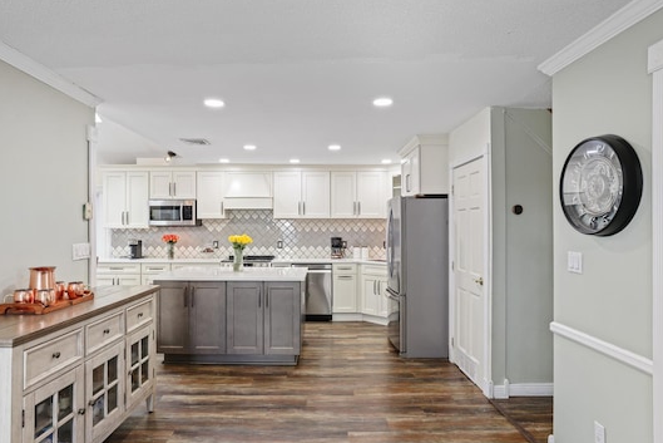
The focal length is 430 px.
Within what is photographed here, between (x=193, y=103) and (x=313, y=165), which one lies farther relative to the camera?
(x=313, y=165)

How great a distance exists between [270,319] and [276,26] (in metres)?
2.99

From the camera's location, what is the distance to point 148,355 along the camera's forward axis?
311 centimetres

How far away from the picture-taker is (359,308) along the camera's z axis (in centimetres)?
646

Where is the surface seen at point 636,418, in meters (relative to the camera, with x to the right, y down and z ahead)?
(1.37, 0.89, 1.97)

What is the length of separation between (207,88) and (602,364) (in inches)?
116

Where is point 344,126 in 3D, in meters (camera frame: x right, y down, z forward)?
(0.12, -0.93, 4.22)

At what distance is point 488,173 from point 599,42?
4.82ft

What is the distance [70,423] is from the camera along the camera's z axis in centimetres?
213

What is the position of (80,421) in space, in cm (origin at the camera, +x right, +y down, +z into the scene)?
(-134, 107, 220)

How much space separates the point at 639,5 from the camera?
1963 mm

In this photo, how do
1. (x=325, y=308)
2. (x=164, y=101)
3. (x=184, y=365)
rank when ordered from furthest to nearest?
(x=325, y=308)
(x=184, y=365)
(x=164, y=101)

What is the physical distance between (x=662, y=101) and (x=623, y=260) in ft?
2.35

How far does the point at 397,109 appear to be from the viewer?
12.1ft

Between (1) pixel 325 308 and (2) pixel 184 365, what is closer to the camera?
(2) pixel 184 365

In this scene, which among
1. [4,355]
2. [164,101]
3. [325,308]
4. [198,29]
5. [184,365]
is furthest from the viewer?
[325,308]

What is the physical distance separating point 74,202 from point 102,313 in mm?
1064

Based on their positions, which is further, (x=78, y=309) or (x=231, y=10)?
(x=78, y=309)

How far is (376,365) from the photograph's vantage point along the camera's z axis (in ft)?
14.3

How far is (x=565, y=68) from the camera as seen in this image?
2.57 m

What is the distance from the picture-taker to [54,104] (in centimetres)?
282

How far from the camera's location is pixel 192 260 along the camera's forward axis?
6577 millimetres

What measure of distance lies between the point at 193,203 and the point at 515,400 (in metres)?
5.08
